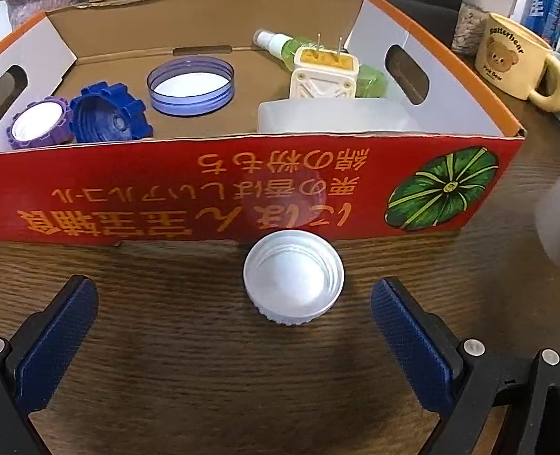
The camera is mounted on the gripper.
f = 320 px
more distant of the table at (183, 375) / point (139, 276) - Point (139, 276)
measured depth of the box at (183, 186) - 111 millimeters
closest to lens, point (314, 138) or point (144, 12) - Point (314, 138)
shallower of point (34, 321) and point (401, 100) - Point (34, 321)
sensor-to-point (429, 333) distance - 82 millimeters
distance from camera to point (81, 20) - 219 millimeters
